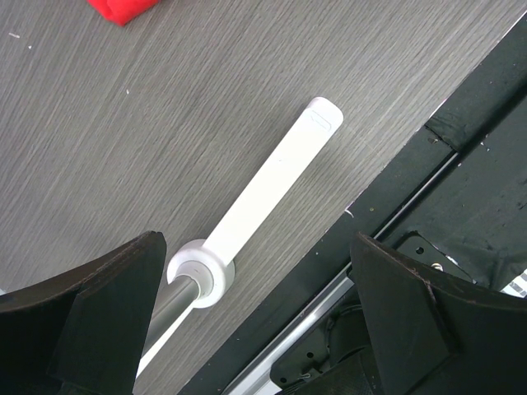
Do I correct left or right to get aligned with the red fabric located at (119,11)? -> Left, judging by the image.
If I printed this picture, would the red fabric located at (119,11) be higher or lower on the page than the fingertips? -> The red fabric located at (119,11) is higher in the picture.
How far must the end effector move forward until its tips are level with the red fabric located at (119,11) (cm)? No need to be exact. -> Roughly 20cm.
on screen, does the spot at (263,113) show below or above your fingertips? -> The spot at (263,113) appears above the fingertips in the photo.
